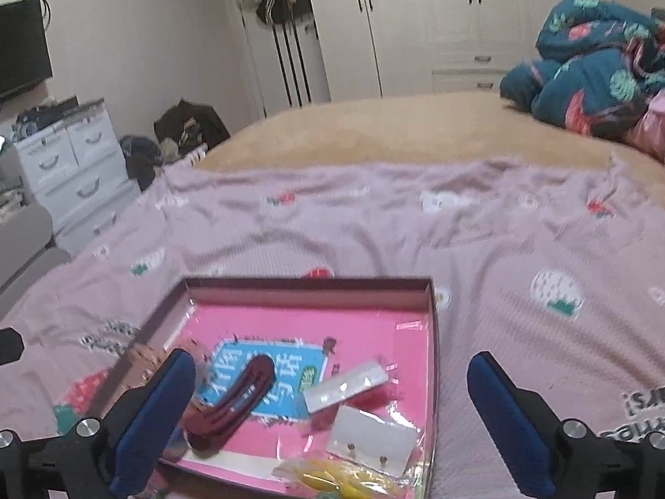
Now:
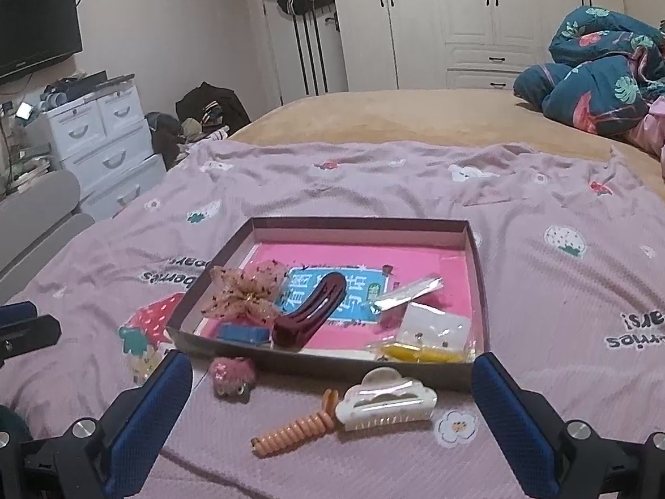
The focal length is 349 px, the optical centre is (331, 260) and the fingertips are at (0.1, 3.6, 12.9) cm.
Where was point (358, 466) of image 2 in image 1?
out of view
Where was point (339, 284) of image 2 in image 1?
[266, 371]
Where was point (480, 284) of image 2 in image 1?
[435, 378]
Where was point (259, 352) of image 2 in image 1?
[165, 463]
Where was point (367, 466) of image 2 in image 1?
out of view
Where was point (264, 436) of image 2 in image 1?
out of view
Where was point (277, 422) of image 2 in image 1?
out of view
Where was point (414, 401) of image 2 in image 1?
out of view
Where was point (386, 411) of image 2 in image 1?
out of view
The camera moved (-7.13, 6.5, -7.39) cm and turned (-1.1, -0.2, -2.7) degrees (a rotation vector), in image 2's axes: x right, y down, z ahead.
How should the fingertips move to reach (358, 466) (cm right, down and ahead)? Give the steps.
In image 1: out of view, so can't triangulate
Depth ~ 22.0 cm
Right of the camera ~ 2.0 cm
Down from the camera ~ 15.0 cm
From the fingertips = (right, down, depth) - fingertips = (2.0, 15.0, 22.0) - (0.1, 3.6, 12.9) = (1.9, 11.4, 9.1) cm
Between the fingers? no
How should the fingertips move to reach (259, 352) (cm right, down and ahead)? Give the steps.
In image 1: (165, 463)
Lens distortion: too large to triangulate
Depth ~ 28.6 cm
Right of the camera ~ -6.1 cm
Down from the camera ~ 7.9 cm
From the fingertips = (right, down, depth) - fingertips = (-6.1, 7.9, 28.6) - (0.1, 3.6, 12.9) = (-6.2, 4.3, 15.7) cm
Between the fingers? no
